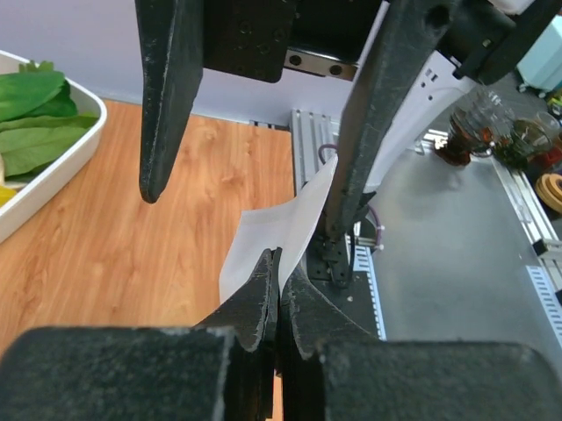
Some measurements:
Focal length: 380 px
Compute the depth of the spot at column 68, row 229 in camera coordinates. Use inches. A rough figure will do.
22

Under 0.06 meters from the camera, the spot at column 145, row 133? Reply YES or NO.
NO.

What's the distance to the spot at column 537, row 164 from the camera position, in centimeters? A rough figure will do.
103

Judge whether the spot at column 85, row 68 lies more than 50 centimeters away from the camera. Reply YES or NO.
YES.

